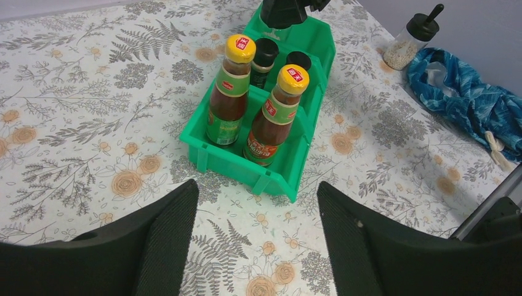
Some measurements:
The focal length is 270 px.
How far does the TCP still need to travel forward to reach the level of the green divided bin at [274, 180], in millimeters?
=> 110 mm
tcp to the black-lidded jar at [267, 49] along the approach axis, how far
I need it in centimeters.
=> 30.2 cm
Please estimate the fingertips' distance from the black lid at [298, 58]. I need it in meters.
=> 0.320 m
